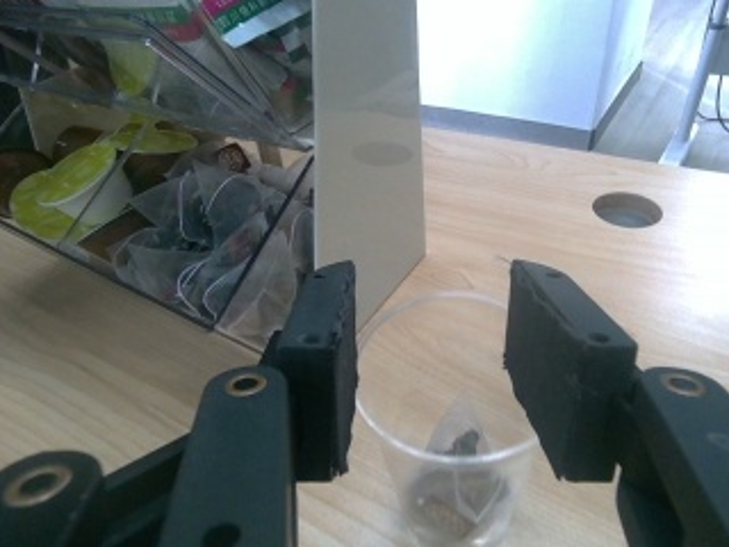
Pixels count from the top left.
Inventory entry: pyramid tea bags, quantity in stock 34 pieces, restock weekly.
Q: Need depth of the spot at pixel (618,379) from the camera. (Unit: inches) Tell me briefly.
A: It's roughly 2.9 inches from the lens.
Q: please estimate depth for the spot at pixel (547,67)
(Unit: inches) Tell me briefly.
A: Maybe 65.8 inches.
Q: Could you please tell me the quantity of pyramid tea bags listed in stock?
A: 34 pieces
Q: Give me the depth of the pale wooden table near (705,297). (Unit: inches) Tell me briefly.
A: It's 11.5 inches away.
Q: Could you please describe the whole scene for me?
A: A black two-fingered gripper is held over a clear plastic cup with a pyramid-shaped tea bag inside, on a light wooden table. To the left is a clear-sided organizer holding more tea bags and some lime-green lidded items, with a white panel beside it. A round hole is visible in the tabletop on the right.
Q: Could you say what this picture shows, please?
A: It shows a black robotic gripper above a clear cup with a tea bag in it, next to an organizer of tea bags on a wooden table.
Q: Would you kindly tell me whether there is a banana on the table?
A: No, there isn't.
